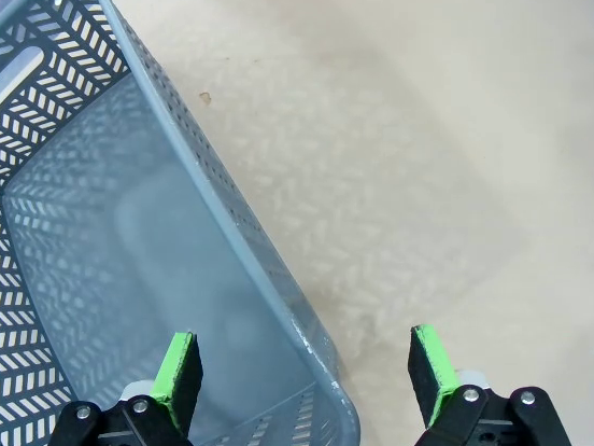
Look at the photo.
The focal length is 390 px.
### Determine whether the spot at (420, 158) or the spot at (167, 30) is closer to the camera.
the spot at (420, 158)

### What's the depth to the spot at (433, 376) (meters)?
0.104 metres

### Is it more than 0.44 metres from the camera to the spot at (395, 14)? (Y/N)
N

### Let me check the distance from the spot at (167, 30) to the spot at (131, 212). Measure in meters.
0.160 metres

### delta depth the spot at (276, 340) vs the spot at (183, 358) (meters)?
0.124 metres

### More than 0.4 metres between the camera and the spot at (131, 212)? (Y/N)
N

